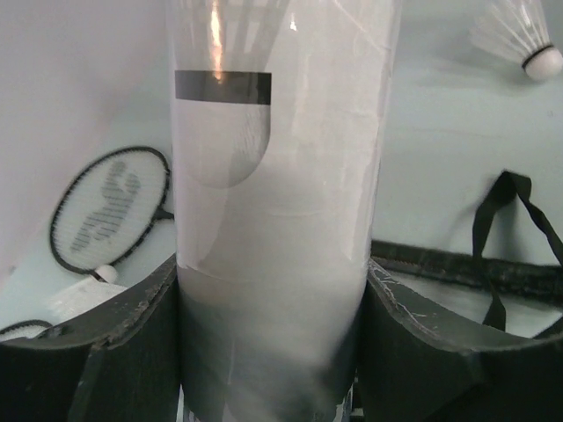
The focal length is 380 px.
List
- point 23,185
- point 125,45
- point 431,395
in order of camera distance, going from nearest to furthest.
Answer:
point 431,395 → point 23,185 → point 125,45

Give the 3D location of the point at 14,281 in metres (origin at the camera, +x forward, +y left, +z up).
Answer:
(0.565, 0.403, -0.107)

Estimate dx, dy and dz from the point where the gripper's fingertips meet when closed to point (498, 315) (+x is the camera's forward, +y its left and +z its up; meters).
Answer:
(0.085, -0.138, -0.047)

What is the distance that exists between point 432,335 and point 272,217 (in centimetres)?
3.9

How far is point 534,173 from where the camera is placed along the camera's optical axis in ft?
0.971

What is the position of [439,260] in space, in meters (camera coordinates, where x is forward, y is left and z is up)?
(0.281, -0.118, -0.037)

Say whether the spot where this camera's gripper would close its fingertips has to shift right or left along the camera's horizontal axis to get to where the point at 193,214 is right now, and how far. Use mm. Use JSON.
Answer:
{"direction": "left", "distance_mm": 18}

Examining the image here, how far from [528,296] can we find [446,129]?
16.9cm

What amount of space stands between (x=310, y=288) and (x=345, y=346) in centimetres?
2.5

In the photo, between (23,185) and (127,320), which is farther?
(23,185)

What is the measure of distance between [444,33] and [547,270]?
0.280 metres

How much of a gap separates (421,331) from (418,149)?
0.311 m

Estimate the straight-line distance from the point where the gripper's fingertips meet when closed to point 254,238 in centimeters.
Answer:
6.6

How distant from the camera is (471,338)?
0.211ft

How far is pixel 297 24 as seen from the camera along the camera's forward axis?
0.234 ft

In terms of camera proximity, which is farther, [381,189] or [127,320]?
[381,189]

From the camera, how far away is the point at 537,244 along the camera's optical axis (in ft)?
0.877

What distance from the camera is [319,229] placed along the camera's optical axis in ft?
0.282

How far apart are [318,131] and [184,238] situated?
0.043 m

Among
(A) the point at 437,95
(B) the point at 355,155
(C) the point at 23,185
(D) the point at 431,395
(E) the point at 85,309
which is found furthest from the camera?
(C) the point at 23,185

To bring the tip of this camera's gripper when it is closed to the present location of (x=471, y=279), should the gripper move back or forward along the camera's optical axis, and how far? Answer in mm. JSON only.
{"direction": "forward", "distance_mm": 115}

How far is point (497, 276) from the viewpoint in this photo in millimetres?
256

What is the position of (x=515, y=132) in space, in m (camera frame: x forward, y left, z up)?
(0.319, -0.198, 0.067)

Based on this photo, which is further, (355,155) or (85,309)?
(85,309)

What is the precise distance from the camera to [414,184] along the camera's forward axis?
0.339 m

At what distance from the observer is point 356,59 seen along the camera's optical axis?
77 mm

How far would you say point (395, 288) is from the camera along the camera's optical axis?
102mm
